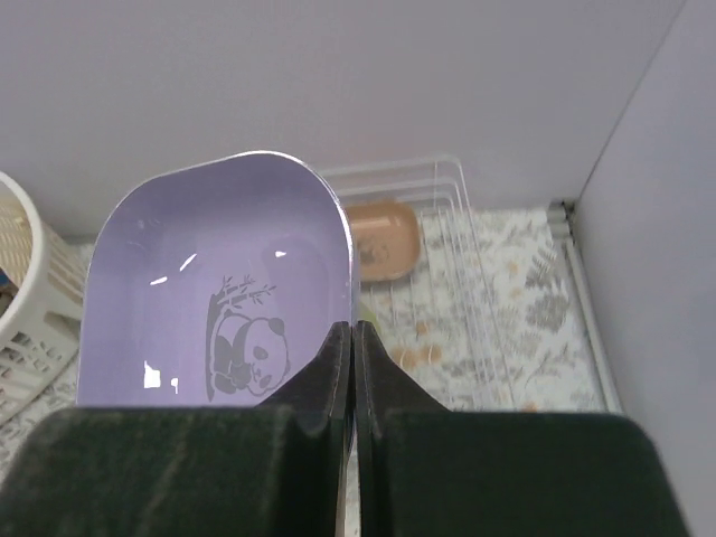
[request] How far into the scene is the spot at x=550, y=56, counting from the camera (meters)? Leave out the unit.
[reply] 0.486
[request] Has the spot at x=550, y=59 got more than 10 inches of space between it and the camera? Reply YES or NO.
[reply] YES
